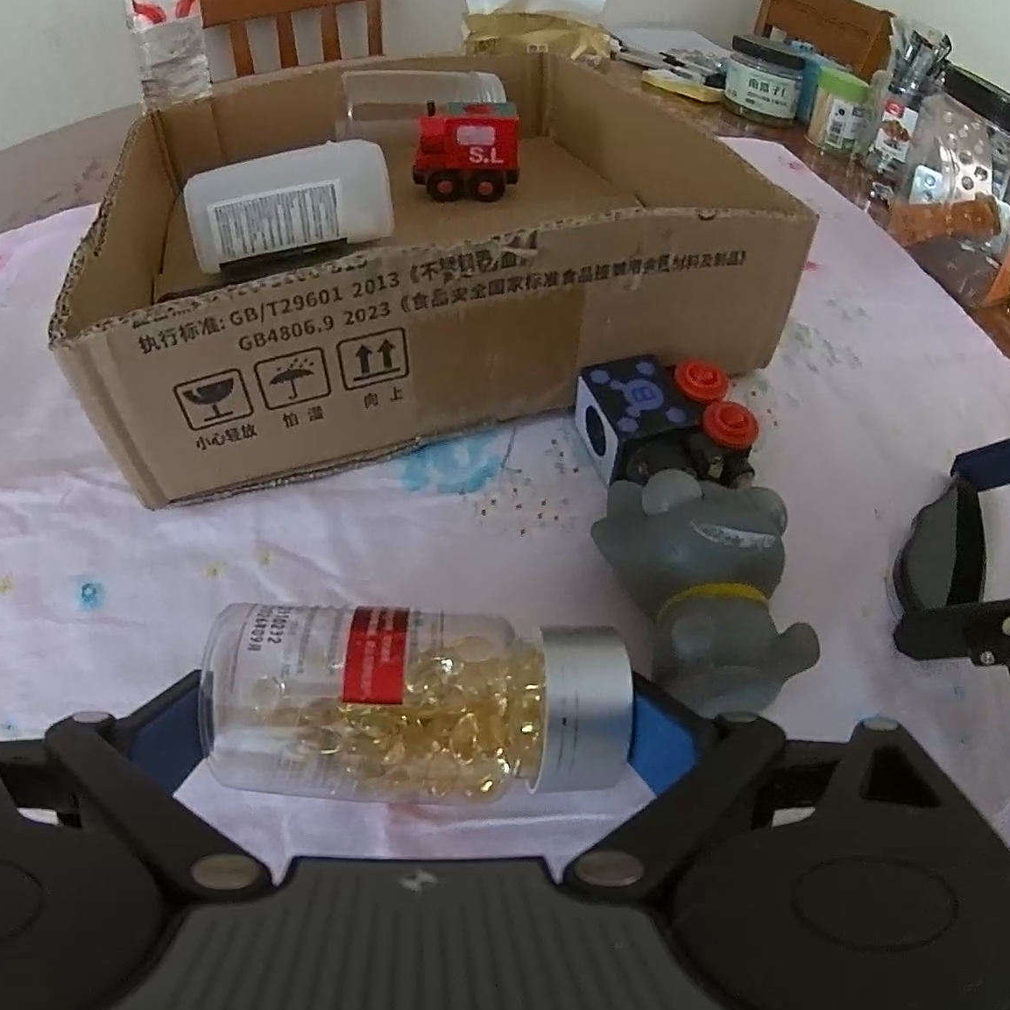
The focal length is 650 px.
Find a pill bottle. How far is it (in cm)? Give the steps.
Pixel: (412, 709)
Opposite edges: (407, 804), (424, 612)
Size in the image = sqrt((424 - 407)^2 + (804 - 612)^2) = 193 px
True size: about 4.0 cm
Depth = focal length * true size / size in the image = 650 * 4.0 / 193 = 13.5 cm
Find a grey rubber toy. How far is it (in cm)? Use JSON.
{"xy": [709, 574], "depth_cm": 15.2}
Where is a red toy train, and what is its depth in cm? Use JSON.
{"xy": [469, 151], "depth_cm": 28.1}
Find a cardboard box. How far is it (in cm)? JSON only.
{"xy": [425, 331], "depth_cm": 18.2}
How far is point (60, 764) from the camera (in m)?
0.079
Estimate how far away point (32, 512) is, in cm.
21.3
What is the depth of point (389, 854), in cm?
14.7
